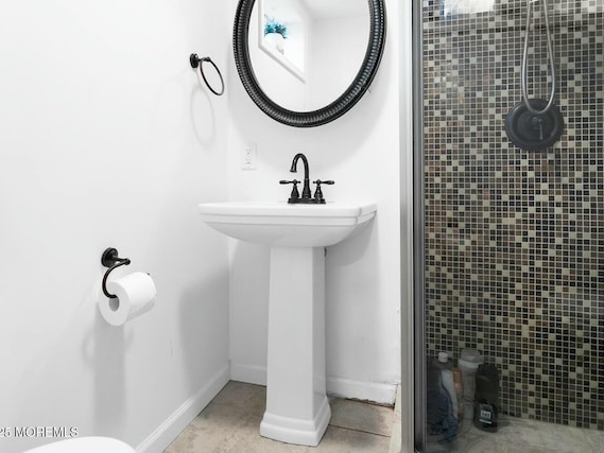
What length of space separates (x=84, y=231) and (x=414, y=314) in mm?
1038

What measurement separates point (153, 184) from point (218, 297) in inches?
26.8

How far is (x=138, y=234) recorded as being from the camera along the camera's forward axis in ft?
4.18

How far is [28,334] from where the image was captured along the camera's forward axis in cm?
92

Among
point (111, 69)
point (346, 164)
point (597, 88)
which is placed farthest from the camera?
point (346, 164)

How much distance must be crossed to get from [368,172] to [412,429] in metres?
1.01

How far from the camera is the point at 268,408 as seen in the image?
1.45 metres

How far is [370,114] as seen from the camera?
5.31 feet

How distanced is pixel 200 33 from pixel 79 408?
1.47m

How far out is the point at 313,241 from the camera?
131cm

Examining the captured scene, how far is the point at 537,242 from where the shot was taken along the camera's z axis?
1.06m

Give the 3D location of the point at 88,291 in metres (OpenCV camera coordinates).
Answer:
(-0.62, 0.19, 1.09)

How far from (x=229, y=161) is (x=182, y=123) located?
0.39 meters

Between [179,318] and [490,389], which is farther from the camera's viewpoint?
[179,318]

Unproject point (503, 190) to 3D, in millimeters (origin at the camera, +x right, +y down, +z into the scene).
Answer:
(603, -108, 1081)

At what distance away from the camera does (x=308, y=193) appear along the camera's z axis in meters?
1.61

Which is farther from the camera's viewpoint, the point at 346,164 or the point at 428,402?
the point at 346,164

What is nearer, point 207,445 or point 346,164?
point 207,445

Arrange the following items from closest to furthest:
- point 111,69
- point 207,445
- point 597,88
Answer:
point 597,88 → point 111,69 → point 207,445

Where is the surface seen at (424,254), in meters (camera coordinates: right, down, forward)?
(0.39, 0.09, 1.17)

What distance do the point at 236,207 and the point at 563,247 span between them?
1018mm

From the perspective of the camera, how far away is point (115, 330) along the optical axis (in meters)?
1.19

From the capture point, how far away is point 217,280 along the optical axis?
1.78m
